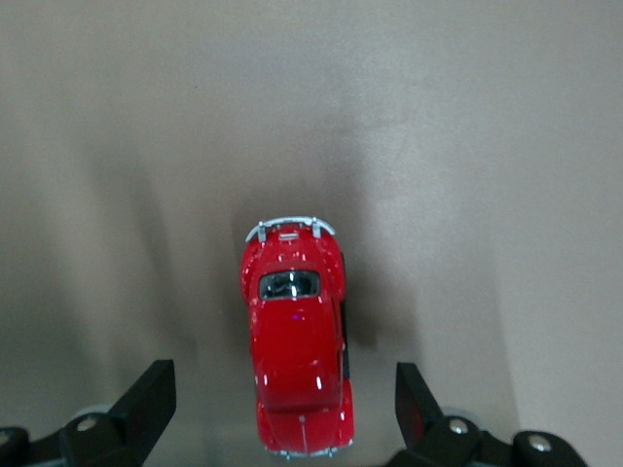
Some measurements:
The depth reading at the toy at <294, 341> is 0.131 m.
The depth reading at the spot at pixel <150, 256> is 0.181 m.
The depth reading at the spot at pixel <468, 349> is 0.187 m.
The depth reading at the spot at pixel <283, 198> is 0.176 m.
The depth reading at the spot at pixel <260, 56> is 0.167 m.
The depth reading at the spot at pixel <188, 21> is 0.165 m.
